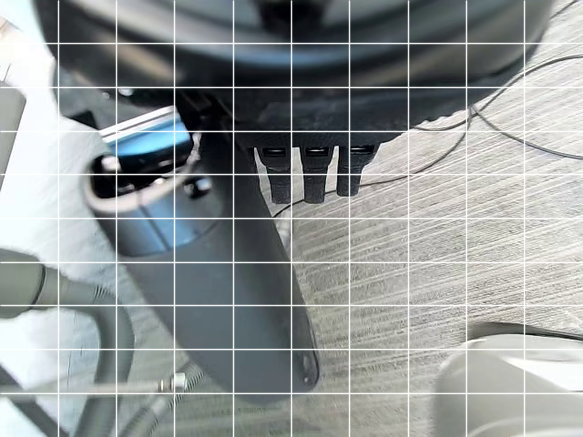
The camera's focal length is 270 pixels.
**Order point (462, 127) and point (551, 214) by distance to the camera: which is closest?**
point (551, 214)

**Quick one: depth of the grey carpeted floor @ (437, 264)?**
57.8 cm

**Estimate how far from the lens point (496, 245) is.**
54.3 cm

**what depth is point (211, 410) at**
70.1 cm

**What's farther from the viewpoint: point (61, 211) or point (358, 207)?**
point (61, 211)

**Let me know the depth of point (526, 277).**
50.9 cm

